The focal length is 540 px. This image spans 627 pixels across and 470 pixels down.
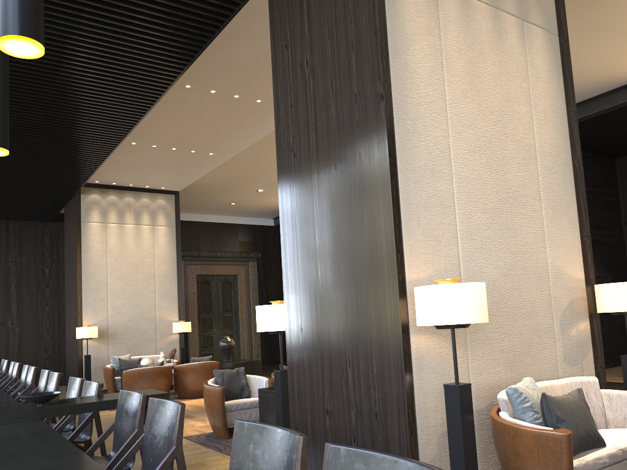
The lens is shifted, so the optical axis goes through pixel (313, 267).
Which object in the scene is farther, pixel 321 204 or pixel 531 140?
pixel 531 140

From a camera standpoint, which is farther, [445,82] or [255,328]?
[255,328]

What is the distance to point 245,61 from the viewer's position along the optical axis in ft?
20.4

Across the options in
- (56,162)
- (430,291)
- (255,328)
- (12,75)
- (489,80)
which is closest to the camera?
(430,291)

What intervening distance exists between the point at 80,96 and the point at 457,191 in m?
4.84

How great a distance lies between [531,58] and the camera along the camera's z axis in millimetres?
4180

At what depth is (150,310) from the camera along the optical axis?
36.9ft

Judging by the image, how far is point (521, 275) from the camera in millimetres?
3788

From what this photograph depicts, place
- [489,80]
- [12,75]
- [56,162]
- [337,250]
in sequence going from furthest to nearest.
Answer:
[56,162] > [12,75] > [489,80] > [337,250]

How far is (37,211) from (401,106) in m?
10.9

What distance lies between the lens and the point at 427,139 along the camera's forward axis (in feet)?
11.2

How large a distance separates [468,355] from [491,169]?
130 cm

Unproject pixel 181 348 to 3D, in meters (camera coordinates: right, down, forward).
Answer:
(-2.72, 1.68, 11.19)

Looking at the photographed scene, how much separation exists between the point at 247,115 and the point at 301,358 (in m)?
4.91

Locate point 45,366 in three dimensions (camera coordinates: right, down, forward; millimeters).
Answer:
(-6285, 2328, 12717)

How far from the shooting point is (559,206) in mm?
4161

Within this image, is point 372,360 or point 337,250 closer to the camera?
point 372,360

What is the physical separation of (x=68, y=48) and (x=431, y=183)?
4012 millimetres

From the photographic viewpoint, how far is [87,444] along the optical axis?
13.8 ft

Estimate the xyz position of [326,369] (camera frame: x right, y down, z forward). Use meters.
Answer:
(0.08, 0.69, 3.66)

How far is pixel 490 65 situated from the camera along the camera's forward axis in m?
3.86

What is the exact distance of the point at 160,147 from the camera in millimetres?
8987

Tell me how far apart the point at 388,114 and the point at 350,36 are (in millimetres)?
660
